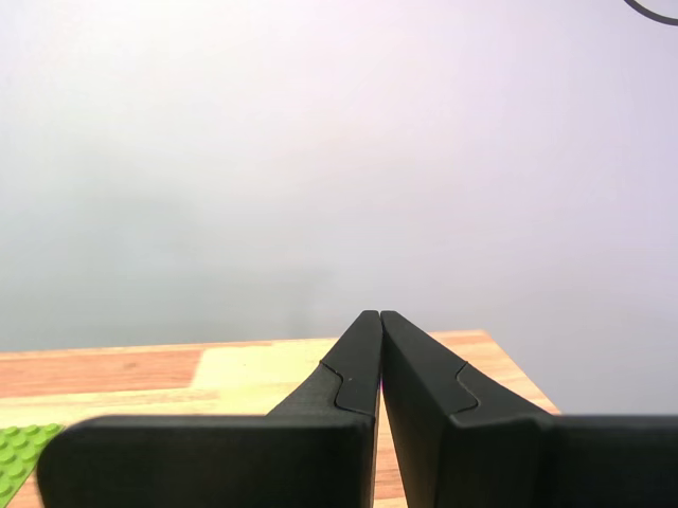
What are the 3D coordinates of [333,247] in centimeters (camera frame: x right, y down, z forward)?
(-3.2, -1.7, 105.2)

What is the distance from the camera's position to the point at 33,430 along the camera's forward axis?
371 millimetres

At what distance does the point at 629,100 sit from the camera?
39.54 inches

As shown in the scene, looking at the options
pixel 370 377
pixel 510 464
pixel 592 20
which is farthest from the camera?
pixel 592 20

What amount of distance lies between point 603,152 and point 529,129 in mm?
208

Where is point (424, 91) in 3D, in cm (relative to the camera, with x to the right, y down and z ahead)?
(18.0, -37.5, 96.1)

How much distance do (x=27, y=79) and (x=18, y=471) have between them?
0.87 meters

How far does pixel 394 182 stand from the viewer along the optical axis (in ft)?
3.34

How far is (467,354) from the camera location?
1.672 feet

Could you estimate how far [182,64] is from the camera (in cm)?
89.5

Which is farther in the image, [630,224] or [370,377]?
[630,224]

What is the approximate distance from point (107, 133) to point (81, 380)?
668 millimetres

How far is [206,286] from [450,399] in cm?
105.3

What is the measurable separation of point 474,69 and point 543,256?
51.3 centimetres

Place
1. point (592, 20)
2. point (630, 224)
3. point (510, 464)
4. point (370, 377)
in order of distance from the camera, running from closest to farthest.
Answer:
point (510, 464) → point (370, 377) → point (592, 20) → point (630, 224)

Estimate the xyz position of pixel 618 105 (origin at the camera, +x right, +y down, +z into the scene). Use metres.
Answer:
(0.661, -0.361, 1.005)

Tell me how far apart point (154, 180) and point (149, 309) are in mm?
328

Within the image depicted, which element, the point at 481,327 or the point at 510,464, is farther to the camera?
the point at 481,327

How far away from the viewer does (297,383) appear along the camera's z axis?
1.463 ft

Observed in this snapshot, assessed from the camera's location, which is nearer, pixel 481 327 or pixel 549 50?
pixel 549 50

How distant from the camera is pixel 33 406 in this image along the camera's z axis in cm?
40.2

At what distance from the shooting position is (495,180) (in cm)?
103.6

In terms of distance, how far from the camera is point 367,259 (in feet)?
3.51
